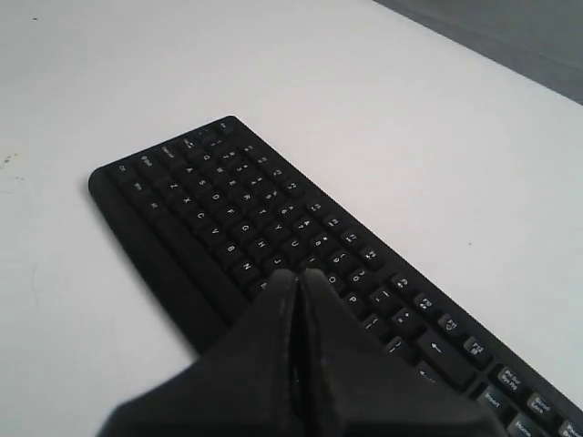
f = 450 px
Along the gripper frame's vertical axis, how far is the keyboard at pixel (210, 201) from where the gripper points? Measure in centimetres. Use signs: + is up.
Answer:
-4.3
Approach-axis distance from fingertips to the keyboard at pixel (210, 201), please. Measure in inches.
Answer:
8.4
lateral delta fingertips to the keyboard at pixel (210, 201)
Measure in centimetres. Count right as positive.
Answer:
-5.9
